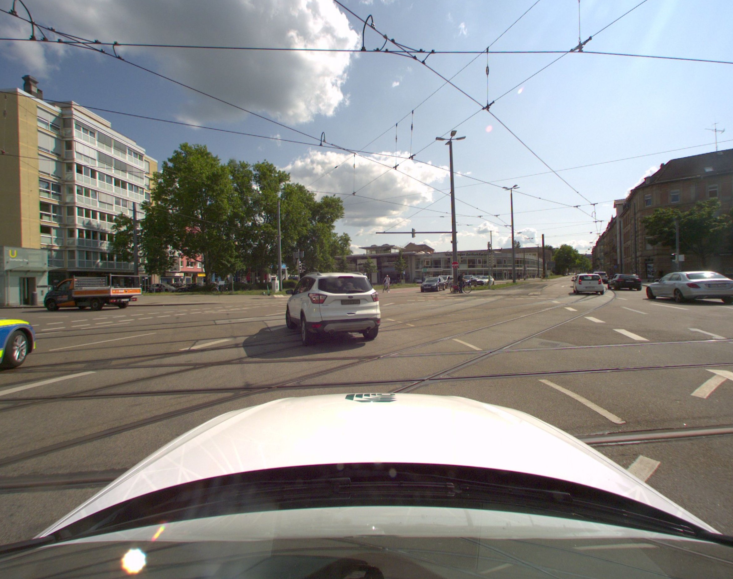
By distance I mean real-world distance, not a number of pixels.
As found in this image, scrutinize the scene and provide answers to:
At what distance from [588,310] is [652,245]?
5411 centimetres

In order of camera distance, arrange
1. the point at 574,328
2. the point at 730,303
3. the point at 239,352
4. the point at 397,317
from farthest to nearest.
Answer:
1. the point at 730,303
2. the point at 397,317
3. the point at 574,328
4. the point at 239,352

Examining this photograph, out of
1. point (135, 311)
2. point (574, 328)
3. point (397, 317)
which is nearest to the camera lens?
point (574, 328)

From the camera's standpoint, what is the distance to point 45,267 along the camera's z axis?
2404 centimetres

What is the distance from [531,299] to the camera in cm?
1772

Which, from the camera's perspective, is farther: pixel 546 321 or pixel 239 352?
pixel 546 321

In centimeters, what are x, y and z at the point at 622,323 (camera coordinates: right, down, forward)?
(721, 94, 863)

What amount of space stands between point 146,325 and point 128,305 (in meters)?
10.5

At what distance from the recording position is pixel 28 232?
1328 inches

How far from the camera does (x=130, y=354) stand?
6568 millimetres

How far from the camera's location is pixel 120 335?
30.0 ft

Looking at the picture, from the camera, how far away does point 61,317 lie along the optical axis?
1455cm

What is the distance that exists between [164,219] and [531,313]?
138ft

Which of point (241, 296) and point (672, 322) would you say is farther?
point (241, 296)

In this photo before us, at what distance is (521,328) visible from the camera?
332 inches

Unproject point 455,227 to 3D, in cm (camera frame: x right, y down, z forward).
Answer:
(783, -541, 2667)

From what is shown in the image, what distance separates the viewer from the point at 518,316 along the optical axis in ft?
35.9

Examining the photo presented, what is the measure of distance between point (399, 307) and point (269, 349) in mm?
9398

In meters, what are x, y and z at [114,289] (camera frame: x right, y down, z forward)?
(-14.42, -0.04, 17.42)

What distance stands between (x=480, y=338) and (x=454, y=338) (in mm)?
590

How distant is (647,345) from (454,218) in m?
21.8

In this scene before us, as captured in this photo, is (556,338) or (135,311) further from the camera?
(135,311)

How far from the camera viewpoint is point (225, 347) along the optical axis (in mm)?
7095
